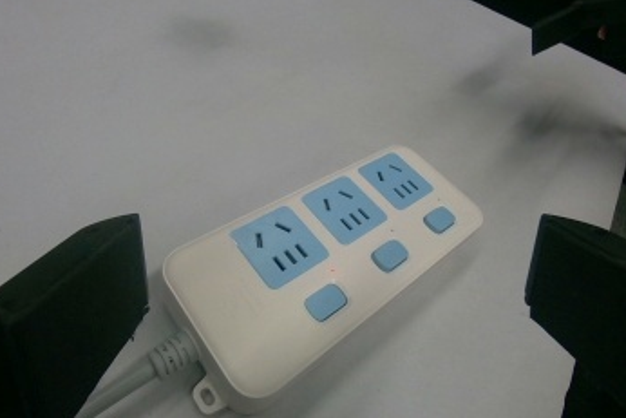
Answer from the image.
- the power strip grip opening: 6.9 cm
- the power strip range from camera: 16.9 cm
